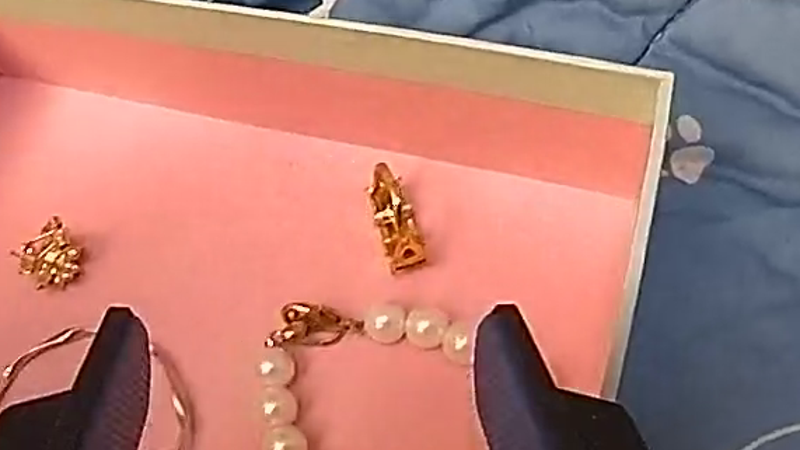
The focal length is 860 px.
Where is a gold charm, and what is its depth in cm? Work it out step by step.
Location: (391, 213)
Opposite edges: (377, 164), (411, 268)
Size in the image = √((411 - 377)² + (268 - 164)²) = 109 px
True size ≈ 2.6 cm
Depth = focal length × true size / size in the image = 860 × 2.6 / 109 = 20.5 cm
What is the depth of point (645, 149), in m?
0.178
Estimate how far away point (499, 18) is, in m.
0.219
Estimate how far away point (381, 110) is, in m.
0.203
